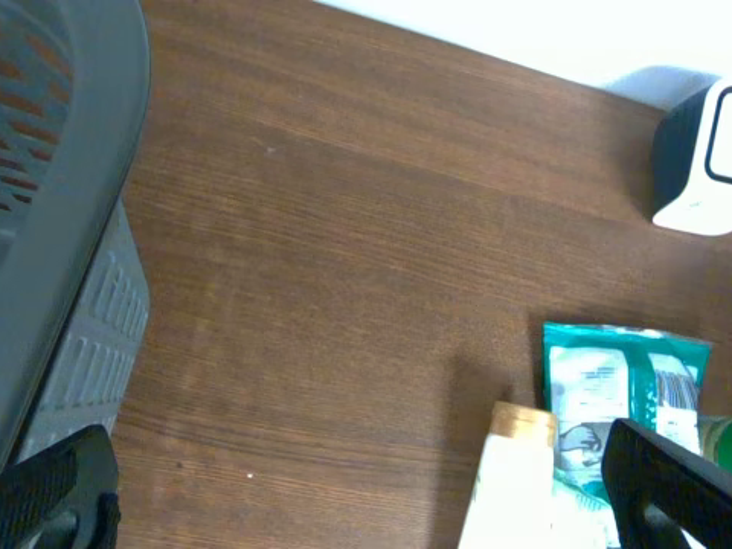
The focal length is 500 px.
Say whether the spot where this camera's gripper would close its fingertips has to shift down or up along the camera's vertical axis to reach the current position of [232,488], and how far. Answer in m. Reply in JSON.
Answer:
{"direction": "down", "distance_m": 0.124}

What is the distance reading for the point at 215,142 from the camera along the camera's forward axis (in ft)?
1.400

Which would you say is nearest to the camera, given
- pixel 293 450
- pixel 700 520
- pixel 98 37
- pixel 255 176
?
pixel 700 520

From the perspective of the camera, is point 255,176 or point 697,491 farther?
point 255,176

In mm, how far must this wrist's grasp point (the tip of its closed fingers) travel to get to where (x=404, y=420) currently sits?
319

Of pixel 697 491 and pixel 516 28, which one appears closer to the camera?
pixel 697 491

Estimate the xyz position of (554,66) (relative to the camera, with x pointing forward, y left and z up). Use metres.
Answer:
(0.508, -0.194, 0.214)

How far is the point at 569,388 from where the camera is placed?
416mm

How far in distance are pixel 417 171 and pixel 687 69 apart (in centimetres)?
28.2

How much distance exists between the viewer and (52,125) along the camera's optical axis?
9.33 inches

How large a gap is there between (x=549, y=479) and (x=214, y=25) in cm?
48.2

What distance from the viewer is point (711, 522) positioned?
66 millimetres

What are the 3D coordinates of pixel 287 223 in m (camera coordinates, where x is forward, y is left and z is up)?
(0.422, 0.067, 0.043)

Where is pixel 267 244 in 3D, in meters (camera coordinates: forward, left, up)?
(0.414, 0.082, 0.025)

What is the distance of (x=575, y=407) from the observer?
412 mm

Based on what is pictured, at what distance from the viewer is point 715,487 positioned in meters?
0.068

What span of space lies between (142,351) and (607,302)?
41.0cm

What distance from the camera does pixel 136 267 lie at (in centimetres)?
29.3

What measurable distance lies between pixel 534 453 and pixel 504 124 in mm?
311

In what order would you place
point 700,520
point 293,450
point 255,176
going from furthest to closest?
point 255,176, point 293,450, point 700,520

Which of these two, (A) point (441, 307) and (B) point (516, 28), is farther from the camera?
(B) point (516, 28)

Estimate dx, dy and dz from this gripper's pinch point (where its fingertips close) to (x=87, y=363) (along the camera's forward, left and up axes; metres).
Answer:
(0.127, 0.125, -0.006)

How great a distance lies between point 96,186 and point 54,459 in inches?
2.63

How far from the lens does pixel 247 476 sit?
0.366 m

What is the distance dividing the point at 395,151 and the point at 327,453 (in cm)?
27.1

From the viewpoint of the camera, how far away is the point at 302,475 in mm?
374

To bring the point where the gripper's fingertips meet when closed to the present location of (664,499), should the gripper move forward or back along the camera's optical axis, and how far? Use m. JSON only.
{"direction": "back", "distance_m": 0.020}
